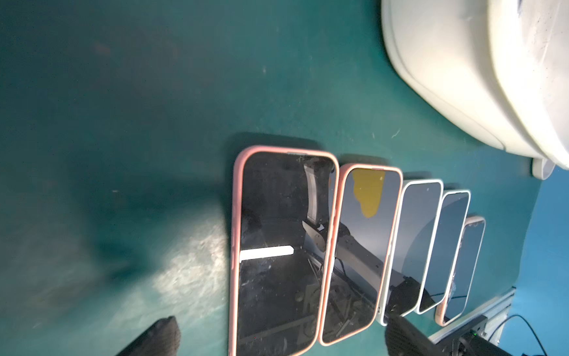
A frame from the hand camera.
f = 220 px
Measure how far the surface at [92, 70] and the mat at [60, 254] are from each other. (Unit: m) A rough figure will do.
0.07 meters.
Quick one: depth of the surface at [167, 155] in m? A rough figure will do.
0.11 meters.
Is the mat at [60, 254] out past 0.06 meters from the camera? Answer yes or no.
Yes.
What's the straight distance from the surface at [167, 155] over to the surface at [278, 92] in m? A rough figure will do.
0.07 meters.
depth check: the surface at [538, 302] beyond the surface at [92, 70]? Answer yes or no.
Yes.
